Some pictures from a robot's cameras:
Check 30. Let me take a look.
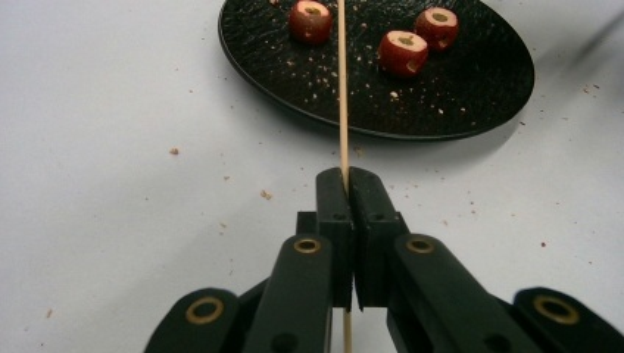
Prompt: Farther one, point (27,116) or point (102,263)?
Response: Point (27,116).

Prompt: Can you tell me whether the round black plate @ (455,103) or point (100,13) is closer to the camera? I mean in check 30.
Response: The round black plate @ (455,103).

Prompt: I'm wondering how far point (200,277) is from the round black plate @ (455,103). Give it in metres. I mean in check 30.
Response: 0.166 metres.

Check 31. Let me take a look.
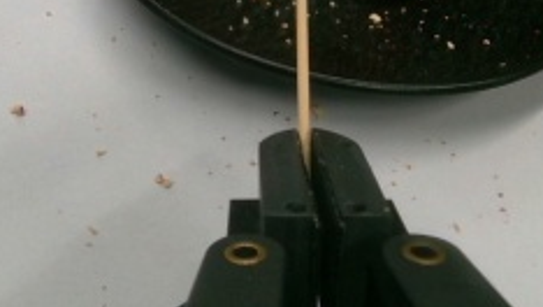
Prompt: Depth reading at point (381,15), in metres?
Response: 0.192 metres.

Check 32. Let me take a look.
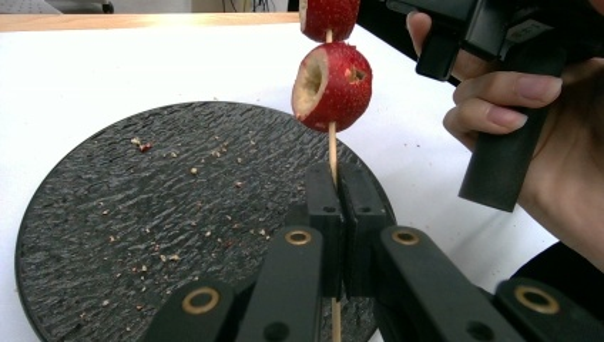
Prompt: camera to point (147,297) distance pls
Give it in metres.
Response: 0.147 metres.

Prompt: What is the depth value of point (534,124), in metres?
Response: 0.136 metres.

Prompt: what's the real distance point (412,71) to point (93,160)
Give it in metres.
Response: 0.422 metres.

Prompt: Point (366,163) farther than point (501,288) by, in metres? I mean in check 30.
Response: 0.035 metres.

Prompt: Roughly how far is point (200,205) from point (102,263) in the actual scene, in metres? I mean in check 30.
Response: 0.045 metres.

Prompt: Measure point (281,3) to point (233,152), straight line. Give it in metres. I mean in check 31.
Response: 0.064 metres.

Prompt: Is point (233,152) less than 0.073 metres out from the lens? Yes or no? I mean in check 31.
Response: No.

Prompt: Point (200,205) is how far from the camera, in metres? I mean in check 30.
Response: 0.149 metres.

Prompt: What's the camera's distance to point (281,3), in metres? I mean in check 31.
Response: 0.187 metres.

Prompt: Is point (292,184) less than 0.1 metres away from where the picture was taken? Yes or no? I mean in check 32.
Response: No.

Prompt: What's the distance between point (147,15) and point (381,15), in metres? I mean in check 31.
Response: 0.090 metres.

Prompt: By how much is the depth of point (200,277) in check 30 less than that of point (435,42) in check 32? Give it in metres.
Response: 0.037 metres.

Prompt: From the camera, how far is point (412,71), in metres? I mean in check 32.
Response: 0.459 metres.

